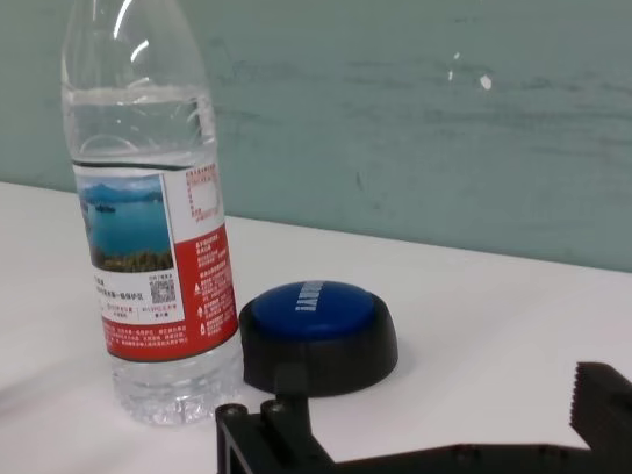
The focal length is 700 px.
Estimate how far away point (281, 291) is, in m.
0.377
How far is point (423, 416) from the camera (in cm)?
32.3
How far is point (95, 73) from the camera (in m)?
0.278
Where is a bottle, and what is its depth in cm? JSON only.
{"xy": [139, 130], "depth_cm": 28.0}
